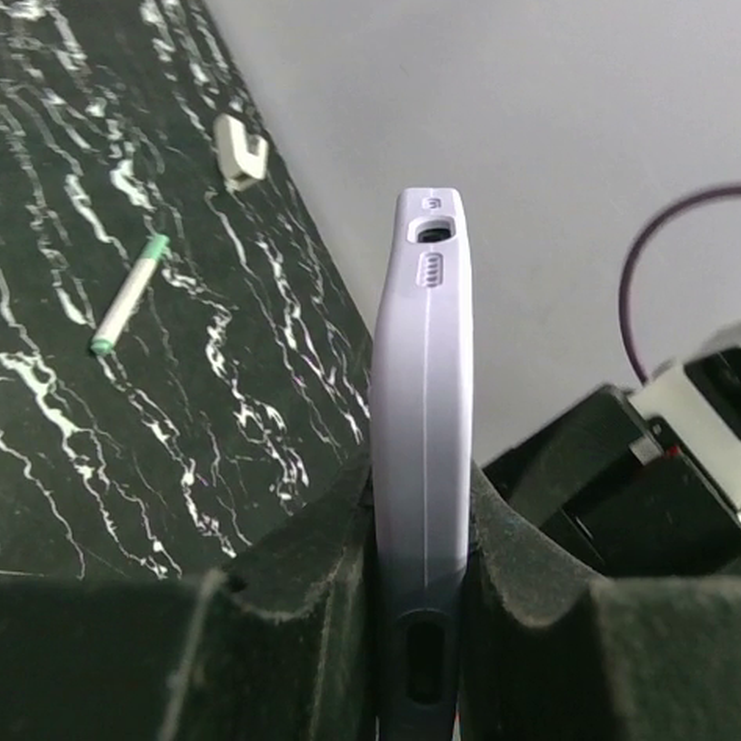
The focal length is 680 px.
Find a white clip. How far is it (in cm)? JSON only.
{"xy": [242, 160], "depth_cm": 62.4}
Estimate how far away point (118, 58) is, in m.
0.556
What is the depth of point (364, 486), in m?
0.110
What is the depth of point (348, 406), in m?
0.696
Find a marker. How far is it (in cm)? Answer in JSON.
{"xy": [137, 282], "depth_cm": 49.2}
